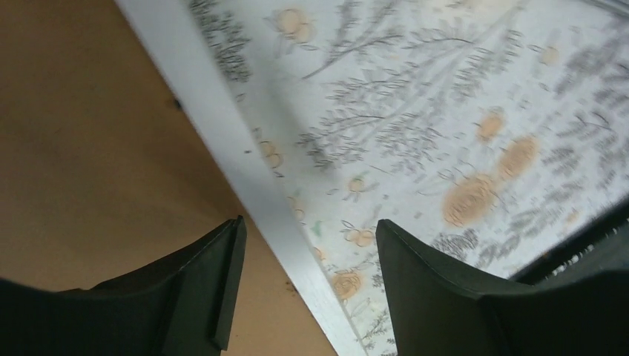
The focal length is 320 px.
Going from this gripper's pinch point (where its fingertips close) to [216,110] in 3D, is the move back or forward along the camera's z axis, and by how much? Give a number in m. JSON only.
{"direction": "back", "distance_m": 0.024}

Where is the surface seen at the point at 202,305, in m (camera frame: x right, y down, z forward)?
(-0.035, 0.038, 0.097)

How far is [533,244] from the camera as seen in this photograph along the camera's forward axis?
0.861ft

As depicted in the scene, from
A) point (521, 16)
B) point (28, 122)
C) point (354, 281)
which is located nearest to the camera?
point (28, 122)

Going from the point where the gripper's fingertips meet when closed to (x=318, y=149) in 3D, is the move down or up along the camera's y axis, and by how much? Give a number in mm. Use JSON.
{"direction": "up", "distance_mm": 36}

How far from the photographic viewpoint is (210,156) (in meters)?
0.137

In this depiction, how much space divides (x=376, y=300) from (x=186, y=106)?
195 millimetres

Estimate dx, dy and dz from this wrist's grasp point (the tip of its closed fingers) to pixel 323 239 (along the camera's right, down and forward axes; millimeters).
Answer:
(7, 18, 52)

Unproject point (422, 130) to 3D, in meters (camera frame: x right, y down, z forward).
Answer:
(0.061, -0.029, 0.183)

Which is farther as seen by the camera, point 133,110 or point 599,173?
point 599,173

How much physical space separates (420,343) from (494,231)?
183mm

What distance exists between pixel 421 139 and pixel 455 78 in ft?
0.120

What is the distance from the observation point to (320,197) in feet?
0.611

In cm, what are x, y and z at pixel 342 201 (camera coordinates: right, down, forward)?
(1.6, 1.2, 19.1)

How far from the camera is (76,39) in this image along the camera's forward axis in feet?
0.347

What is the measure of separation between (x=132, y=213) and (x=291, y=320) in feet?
0.372

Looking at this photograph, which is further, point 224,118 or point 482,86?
point 482,86

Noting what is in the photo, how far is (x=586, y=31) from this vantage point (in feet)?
0.591

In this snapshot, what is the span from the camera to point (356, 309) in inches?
9.52

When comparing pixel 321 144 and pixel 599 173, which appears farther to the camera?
pixel 599 173

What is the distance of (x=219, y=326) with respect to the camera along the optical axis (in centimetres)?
11.4

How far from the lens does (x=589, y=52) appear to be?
7.38 inches

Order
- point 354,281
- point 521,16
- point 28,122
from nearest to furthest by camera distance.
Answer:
point 28,122 → point 521,16 → point 354,281

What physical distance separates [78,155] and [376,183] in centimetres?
14.6

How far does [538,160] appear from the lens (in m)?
0.219

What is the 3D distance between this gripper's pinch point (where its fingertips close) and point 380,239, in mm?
33

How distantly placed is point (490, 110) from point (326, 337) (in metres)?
0.178
